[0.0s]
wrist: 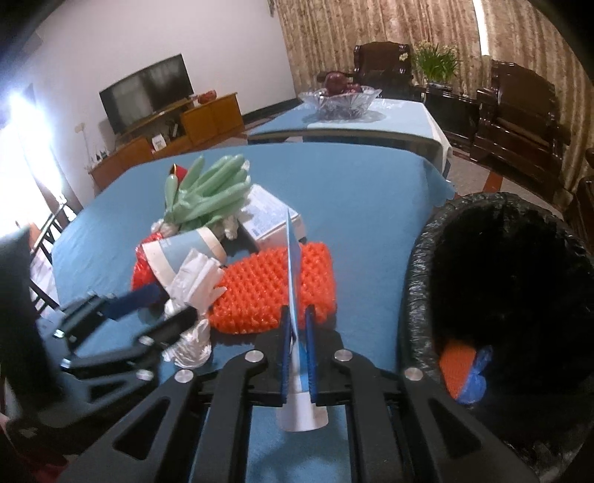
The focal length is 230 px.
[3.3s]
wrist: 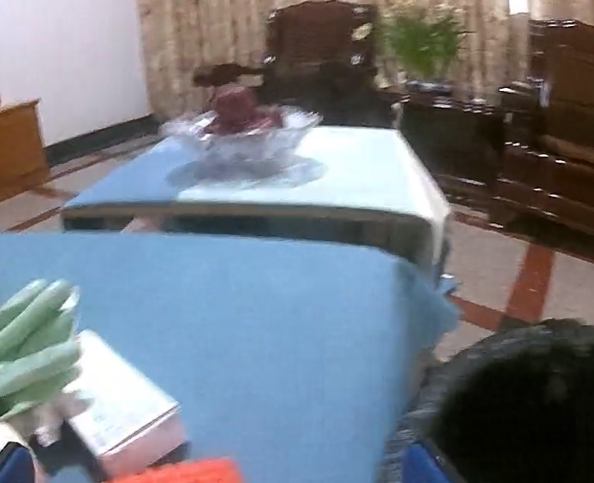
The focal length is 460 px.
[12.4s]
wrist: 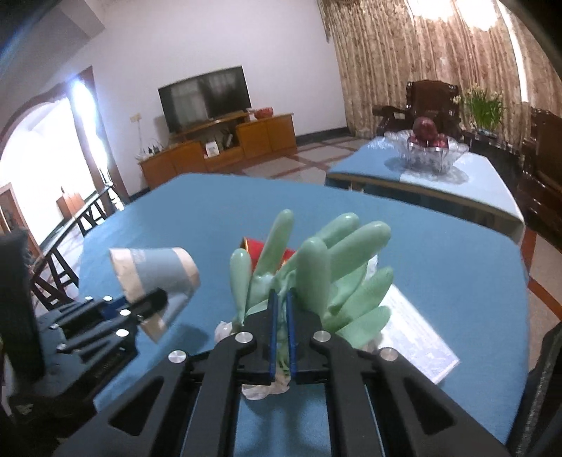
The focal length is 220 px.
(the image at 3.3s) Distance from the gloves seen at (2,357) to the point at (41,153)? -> roughly 303.2 cm
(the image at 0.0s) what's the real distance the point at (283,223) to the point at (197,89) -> roughly 327.6 cm
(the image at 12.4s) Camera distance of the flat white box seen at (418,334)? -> roughly 14.5 cm
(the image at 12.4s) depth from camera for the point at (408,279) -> roughly 23.3 cm
